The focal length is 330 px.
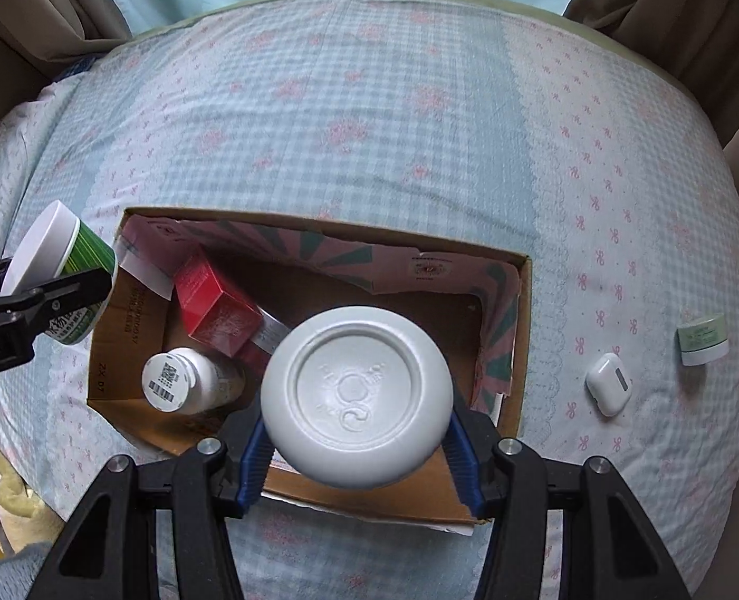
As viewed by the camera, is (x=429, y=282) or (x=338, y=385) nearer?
(x=338, y=385)

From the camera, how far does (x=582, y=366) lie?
251mm

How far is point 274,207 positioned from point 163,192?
0.533 ft

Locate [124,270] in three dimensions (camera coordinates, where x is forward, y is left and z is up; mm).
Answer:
(217, 209, 26)

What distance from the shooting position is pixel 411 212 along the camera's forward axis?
28.8 centimetres

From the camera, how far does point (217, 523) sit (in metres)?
0.05

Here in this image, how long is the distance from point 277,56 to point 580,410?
0.56 meters

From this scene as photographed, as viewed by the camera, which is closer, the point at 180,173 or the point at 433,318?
the point at 433,318

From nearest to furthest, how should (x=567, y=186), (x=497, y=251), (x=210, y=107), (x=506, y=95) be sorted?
1. (x=497, y=251)
2. (x=567, y=186)
3. (x=506, y=95)
4. (x=210, y=107)

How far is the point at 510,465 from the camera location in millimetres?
67

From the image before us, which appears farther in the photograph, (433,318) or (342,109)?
(342,109)

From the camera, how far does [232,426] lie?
8.1 cm

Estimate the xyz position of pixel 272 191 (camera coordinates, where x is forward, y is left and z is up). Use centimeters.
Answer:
(30.3, 9.7, 11.0)

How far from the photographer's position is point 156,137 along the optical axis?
34.2 centimetres

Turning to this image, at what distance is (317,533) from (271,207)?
0.32 meters

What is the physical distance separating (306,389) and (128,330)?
24.7 centimetres

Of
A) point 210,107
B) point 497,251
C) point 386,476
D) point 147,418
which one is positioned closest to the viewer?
point 386,476

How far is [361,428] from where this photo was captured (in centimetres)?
7.4

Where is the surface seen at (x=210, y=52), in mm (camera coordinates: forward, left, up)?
(371, 259, 416)

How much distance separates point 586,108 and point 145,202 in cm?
57.9

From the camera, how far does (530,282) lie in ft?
0.57

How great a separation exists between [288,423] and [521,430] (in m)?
0.25

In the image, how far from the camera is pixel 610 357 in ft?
0.78
